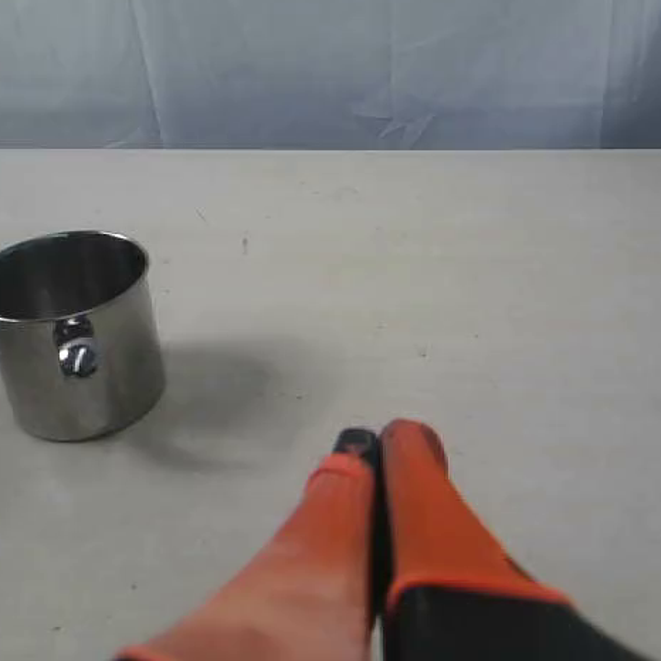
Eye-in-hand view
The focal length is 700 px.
how much further forward from the gripper tips to the mug at pixel 65,335
roughly 19.0 cm
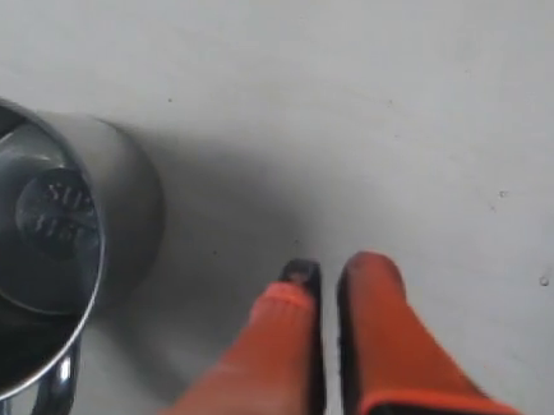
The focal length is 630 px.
how much further forward from the gripper tips to the mug at pixel 28,239
roughly 11.1 cm
